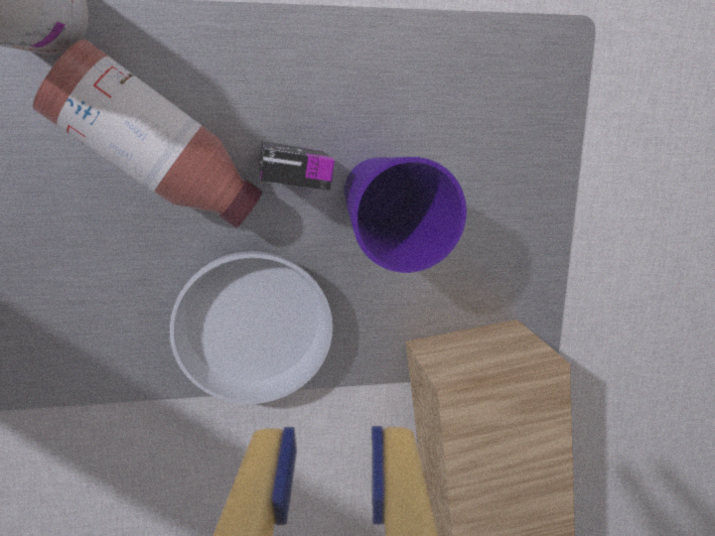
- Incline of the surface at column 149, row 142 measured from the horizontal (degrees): 4
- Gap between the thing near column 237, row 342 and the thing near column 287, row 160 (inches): 2
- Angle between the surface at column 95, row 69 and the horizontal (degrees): 42
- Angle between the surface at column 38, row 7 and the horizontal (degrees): 90
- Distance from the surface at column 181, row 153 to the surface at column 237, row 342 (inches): 6
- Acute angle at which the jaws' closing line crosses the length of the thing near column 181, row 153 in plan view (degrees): 40
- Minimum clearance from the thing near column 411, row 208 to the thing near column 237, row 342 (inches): 2
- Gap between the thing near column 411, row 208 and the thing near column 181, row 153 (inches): 2
